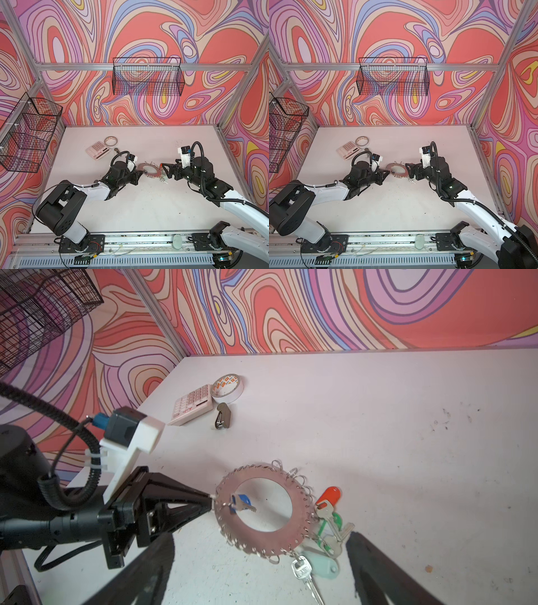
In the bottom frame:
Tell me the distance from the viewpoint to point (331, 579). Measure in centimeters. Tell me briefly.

From the viewpoint of this photo, point (331, 579) is 23.2cm away.

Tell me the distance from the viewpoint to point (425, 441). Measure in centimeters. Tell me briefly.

From the viewpoint of this photo, point (425, 441) is 28.7cm away.

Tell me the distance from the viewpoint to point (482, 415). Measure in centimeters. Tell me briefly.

From the viewpoint of this photo, point (482, 415) is 28.2cm away.

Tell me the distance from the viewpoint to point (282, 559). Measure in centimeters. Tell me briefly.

From the viewpoint of this photo, point (282, 559) is 26.2cm away.

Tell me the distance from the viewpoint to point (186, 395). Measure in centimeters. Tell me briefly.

From the viewpoint of this photo, point (186, 395) is 57.0cm away.

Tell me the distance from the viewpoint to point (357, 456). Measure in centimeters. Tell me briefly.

From the viewpoint of this photo, point (357, 456) is 30.9cm away.

